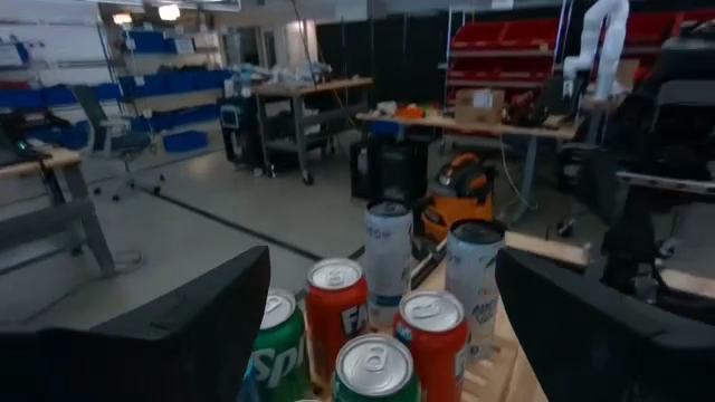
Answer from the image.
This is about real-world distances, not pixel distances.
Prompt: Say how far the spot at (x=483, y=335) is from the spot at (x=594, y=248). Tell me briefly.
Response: It's about 28.3 inches.

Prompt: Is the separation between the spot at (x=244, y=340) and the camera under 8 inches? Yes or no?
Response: yes

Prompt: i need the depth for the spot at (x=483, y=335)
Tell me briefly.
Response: Somewhere near 15.4 inches.

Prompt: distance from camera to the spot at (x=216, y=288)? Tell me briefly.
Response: The camera is 2.9 inches from the spot at (x=216, y=288).

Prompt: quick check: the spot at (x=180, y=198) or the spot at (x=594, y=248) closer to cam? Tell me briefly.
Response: I'd say the spot at (x=594, y=248).

